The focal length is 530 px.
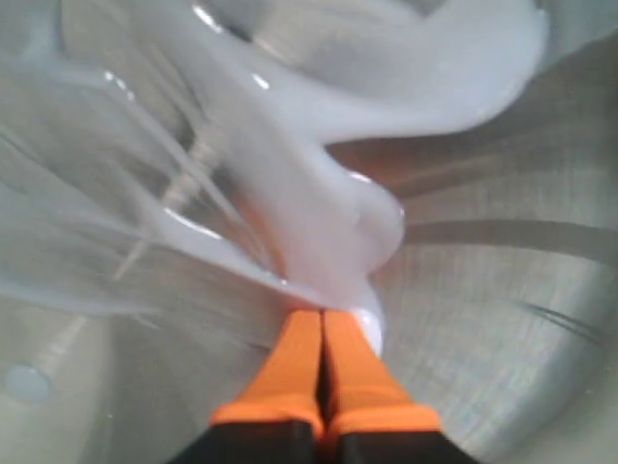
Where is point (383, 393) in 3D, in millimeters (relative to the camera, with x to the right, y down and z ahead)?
(12, 25, 84)

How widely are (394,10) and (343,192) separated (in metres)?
0.036

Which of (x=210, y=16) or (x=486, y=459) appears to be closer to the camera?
(x=210, y=16)

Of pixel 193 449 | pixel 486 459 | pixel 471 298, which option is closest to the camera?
pixel 193 449

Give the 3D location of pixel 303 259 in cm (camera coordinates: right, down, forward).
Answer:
(-0.1, 0.6, 11.9)

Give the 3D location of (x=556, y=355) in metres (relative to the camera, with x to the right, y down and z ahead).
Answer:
(0.061, 0.031, 0.133)

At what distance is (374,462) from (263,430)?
0.61 inches

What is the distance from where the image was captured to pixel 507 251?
11.9 centimetres

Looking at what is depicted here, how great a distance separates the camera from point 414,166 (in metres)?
0.108

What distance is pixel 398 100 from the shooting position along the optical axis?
0.331ft

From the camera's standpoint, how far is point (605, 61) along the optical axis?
97 mm

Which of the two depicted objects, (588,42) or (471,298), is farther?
(471,298)

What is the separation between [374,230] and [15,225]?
7.3 cm

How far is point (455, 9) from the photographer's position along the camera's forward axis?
0.093 m

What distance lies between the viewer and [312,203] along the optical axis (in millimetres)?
112

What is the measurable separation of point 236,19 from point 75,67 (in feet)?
0.100

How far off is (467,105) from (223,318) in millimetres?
70

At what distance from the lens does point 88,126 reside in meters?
0.102

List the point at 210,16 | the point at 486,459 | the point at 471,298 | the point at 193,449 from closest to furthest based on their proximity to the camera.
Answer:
the point at 193,449
the point at 210,16
the point at 471,298
the point at 486,459

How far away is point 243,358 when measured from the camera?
12.6 cm

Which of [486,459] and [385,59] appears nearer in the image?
[385,59]

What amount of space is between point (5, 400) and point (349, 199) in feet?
0.299

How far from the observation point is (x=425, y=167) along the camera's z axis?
0.108 m
